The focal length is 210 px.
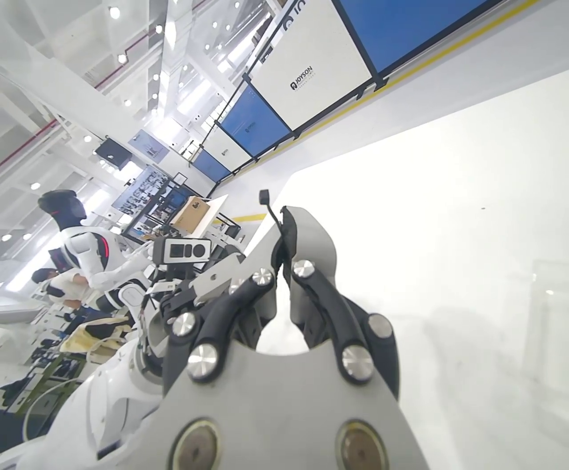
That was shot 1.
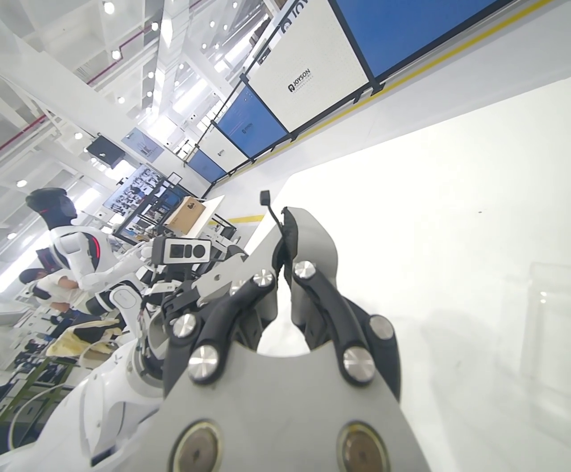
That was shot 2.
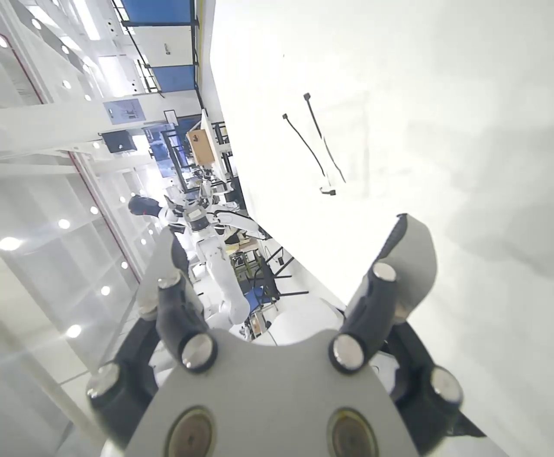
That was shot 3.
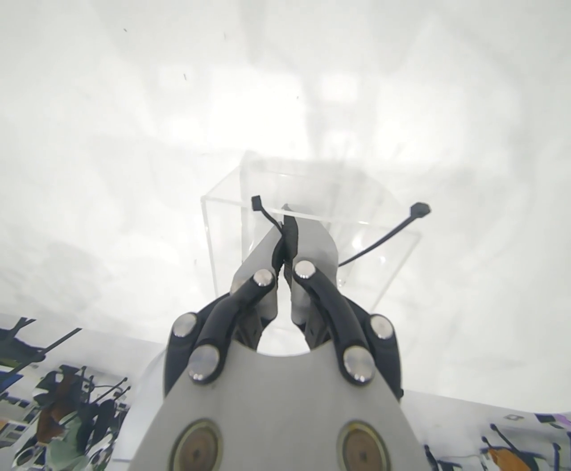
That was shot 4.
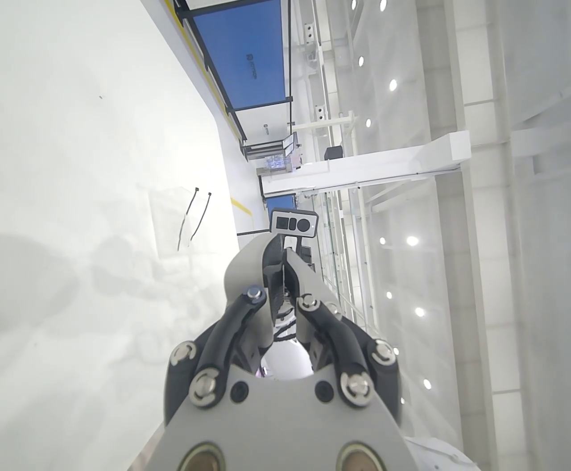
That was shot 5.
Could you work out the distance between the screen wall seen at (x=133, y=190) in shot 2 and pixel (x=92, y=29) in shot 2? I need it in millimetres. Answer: around 2951 mm
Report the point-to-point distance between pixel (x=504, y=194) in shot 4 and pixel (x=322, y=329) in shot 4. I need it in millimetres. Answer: around 121 mm
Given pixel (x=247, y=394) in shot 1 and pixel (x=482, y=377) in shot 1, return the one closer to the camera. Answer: pixel (x=247, y=394) in shot 1
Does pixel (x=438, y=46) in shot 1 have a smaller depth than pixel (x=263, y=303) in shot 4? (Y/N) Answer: N
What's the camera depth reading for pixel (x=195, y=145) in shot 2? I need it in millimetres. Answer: around 4382 mm
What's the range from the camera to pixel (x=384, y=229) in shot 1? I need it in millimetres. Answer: around 330 mm
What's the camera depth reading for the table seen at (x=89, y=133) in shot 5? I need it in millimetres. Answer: around 192 mm
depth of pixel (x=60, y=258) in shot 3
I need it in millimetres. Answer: around 3389 mm
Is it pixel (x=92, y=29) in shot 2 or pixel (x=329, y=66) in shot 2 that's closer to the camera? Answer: pixel (x=329, y=66) in shot 2
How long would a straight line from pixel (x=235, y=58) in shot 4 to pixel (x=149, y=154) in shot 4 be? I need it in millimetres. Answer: around 75 mm
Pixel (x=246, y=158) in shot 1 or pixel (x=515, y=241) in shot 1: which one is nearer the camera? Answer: pixel (x=515, y=241) in shot 1
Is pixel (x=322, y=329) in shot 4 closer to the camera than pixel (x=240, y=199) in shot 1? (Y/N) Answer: Y
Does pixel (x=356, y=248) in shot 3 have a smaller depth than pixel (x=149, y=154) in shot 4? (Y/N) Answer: N
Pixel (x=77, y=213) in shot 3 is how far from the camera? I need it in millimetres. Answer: around 3953 mm
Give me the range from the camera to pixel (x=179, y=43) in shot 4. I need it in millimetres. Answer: around 87 mm
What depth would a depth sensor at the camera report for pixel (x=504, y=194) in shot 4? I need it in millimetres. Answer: around 108 mm
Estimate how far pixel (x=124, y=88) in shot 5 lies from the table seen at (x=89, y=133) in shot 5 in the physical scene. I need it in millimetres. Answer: around 101 mm
